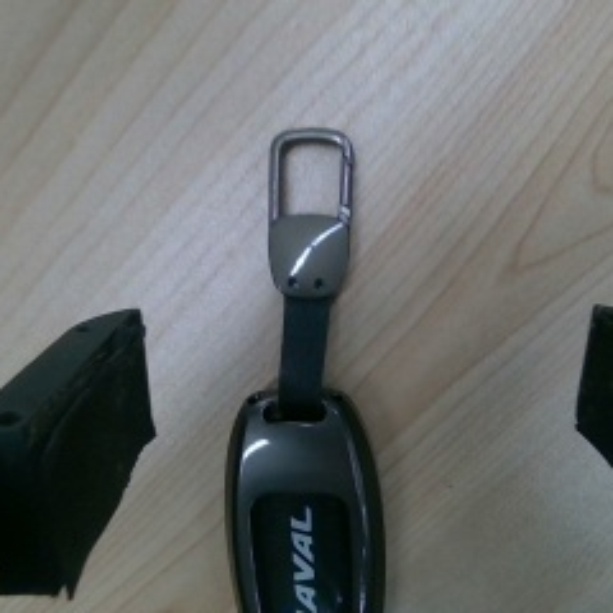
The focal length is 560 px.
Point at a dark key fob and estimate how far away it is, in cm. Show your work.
Location: (305, 499)
Edge pixels: (228, 501), (379, 501)
Apparent size = 379 - 228 = 151 px
Actual size: about 3.8 cm
Distance = focal length * actual size / apparent size = 560 * 3.8 / 151 = 14.1 cm
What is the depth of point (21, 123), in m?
0.152
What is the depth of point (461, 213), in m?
0.143
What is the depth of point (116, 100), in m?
0.148
